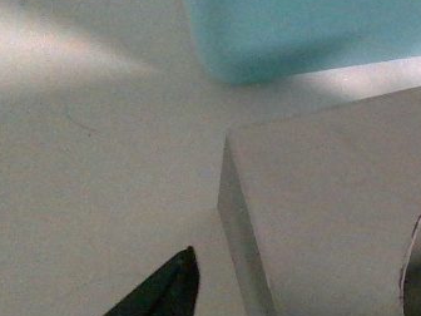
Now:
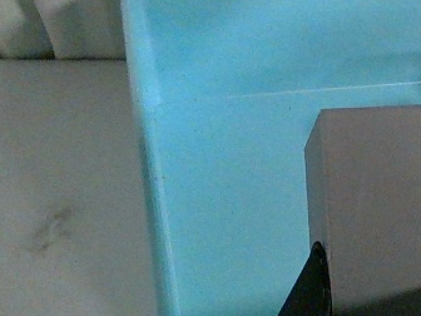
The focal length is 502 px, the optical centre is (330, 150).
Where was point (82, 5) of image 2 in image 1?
out of view
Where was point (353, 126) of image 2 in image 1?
moved
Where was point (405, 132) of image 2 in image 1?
moved
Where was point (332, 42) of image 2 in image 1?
out of view
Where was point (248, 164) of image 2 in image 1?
out of view
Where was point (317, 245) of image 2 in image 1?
on the gripper
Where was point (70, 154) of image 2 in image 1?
out of view
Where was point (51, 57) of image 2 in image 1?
out of view
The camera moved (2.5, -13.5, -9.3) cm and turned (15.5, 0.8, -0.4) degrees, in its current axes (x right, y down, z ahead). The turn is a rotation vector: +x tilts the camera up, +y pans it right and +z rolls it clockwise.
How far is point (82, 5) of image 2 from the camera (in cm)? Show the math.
Match in image 1: out of view, so can't triangulate
Depth by eye ≈ 30.4 cm
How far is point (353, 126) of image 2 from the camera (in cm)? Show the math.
Match in image 1: it moved, so can't triangulate
Depth by eye ≈ 9.0 cm
